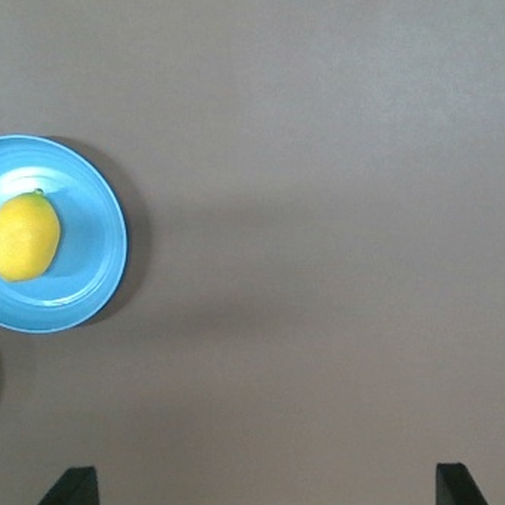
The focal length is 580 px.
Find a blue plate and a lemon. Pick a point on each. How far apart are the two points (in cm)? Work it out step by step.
Blue plate: at (5, 166), depth: about 57.5 cm
Lemon: at (22, 239), depth: about 52.4 cm
Gap across the image: about 8.7 cm
Depth gap = 57.5 - 52.4 = 5.1 cm
Straight-line distance = sqrt(gap across the image^2 + depth gap^2) = sqrt(8.7^2 + 5.1^2) = 10.1 cm
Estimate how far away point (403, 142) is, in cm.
56.5
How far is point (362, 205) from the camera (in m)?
0.578
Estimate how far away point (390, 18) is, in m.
0.542
